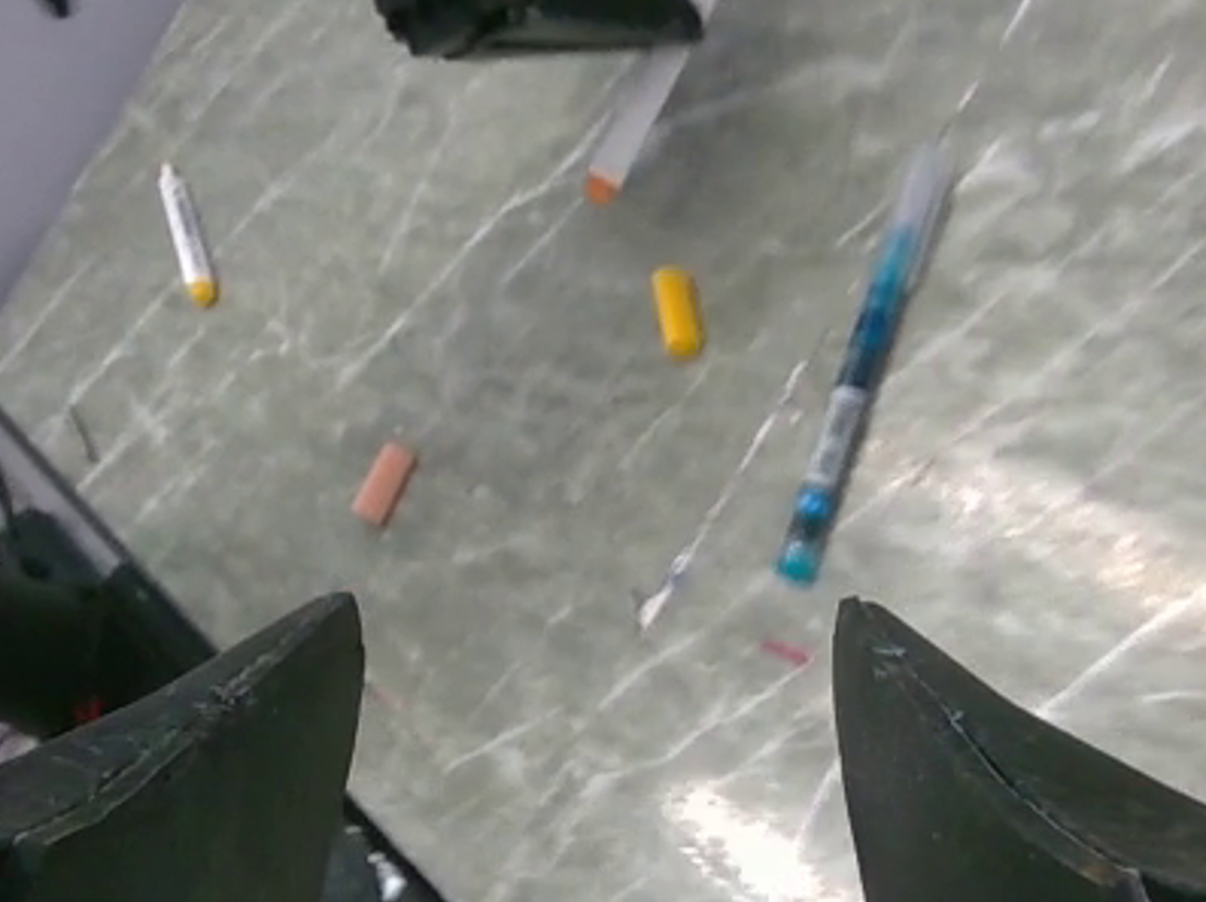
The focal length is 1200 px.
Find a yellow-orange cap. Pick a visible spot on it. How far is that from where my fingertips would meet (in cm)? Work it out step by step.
Where the fingertips would meet: pixel (590, 631), depth ≈ 14.9 cm
Yellow-orange cap: pixel (678, 314), depth ≈ 40.5 cm
Ahead = object depth - fingertip depth = 40.5 - 14.9 = 25.6 cm
Right of the fingertips ≈ 2.1 cm
Down from the fingertips ≈ -7.5 cm
Distance = √(ahead² + right² + down²) = √(25.6² + 2.1² + (-7.5)²) = 26.8 cm
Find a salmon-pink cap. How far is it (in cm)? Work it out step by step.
Pixel: (384, 484)
Edges: (364, 524), (404, 446)
Size in the image = √((404 - 364)² + (524 - 446)²) = 88 px
Real size ≈ 3.4 cm
Distance = focal length × real size / size in the image = 1200 × 3.4 / 88 = 46.4 cm
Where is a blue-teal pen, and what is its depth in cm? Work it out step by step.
Pixel: (861, 369)
Edges: (787, 581), (942, 146)
Size in the image = √((942 - 787)² + (581 - 146)²) = 462 px
Real size ≈ 14.6 cm
Distance = focal length × real size / size in the image = 1200 × 14.6 / 462 = 37.9 cm
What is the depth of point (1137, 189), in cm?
33.9
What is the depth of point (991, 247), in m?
0.359
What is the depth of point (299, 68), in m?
0.601
